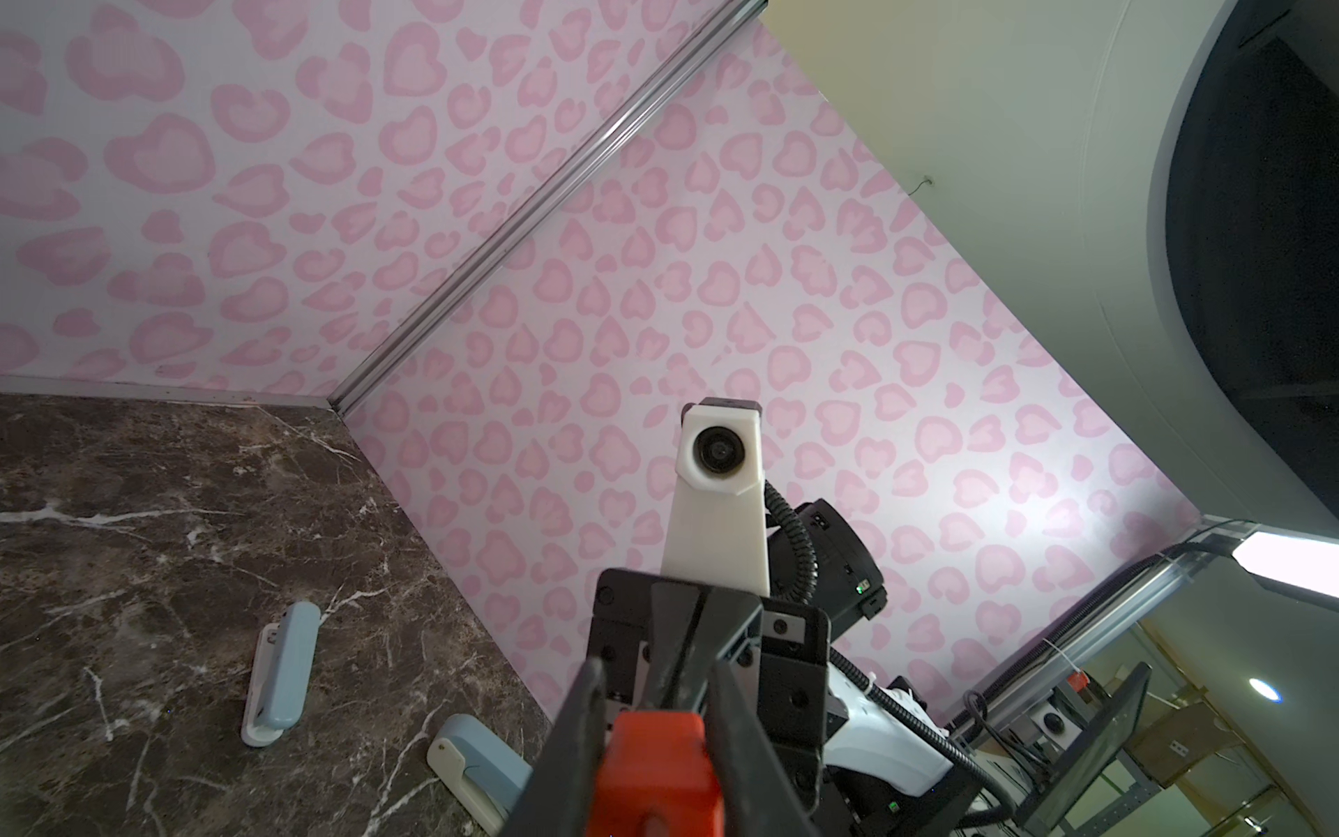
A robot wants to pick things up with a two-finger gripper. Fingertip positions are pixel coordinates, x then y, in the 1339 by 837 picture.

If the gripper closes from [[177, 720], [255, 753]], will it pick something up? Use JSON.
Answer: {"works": false, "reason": "slips"}

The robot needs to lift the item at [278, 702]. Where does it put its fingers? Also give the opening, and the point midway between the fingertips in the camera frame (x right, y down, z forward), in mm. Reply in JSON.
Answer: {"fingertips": [[234, 667], [315, 674]], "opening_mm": 70, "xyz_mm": [-343, 217, 430]}

